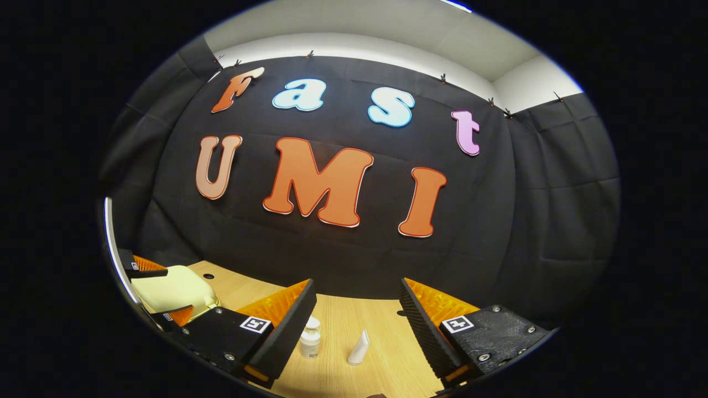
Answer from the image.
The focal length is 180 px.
Check: the point at (381, 263) nearer than 100 cm to camera? Reply YES or NO. Answer: YES
How much distance separates the camera from the point at (297, 113)? Answer: 61.6 cm
How far back from the lens is the point at (219, 129)? Answer: 55.3 cm
